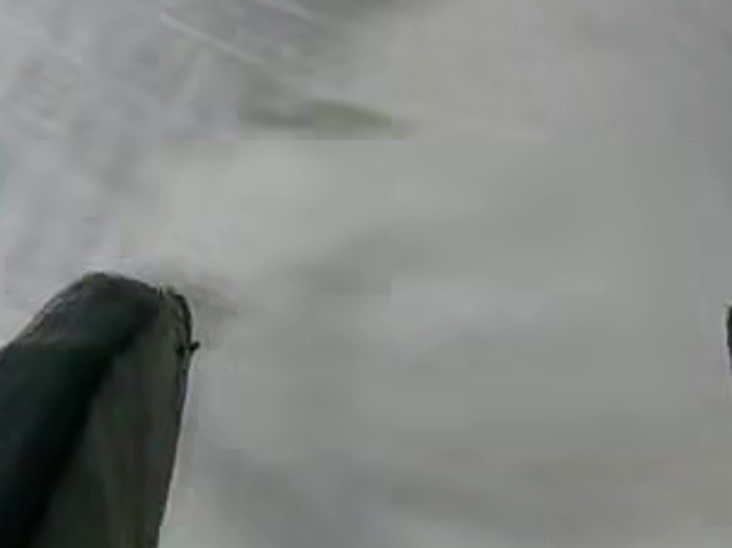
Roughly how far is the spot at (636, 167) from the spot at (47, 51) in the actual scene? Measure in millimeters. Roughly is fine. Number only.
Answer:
474
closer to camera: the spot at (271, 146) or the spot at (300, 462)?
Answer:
spot at (300, 462)
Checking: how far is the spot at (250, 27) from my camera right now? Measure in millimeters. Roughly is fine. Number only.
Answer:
748
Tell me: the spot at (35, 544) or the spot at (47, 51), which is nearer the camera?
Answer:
spot at (35, 544)
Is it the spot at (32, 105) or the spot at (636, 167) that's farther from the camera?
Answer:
spot at (32, 105)
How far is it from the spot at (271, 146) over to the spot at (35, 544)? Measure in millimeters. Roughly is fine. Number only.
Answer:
323
